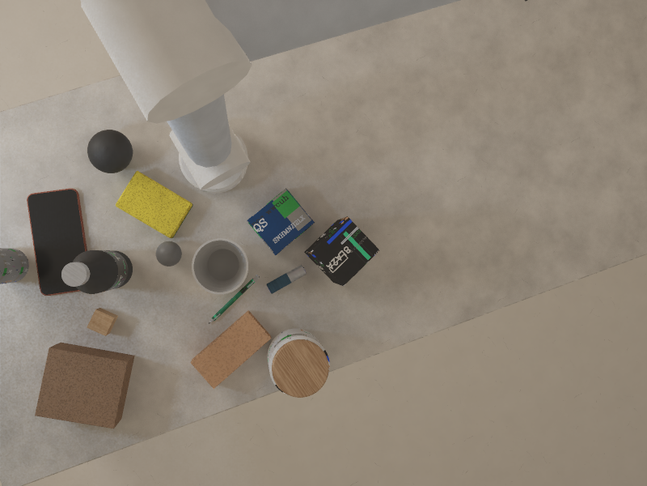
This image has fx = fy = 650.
Operator: Could you estimate how far the cube at (102, 321) is from the camera?
Robot: Roughly 99.2 cm.
Operator: depth of the phone at (56, 236)
Robot: Roughly 100.8 cm.
Operator: What distance separates the spot at pixel (24, 465) from the phone at (56, 236)?
Robot: Roughly 35.9 cm.
Operator: Compute the depth of the spot at pixel (241, 263) in camera coordinates.
Robot: Roughly 100.7 cm.
Operator: depth of the sponge at (154, 204)
Robot: Roughly 100.9 cm.
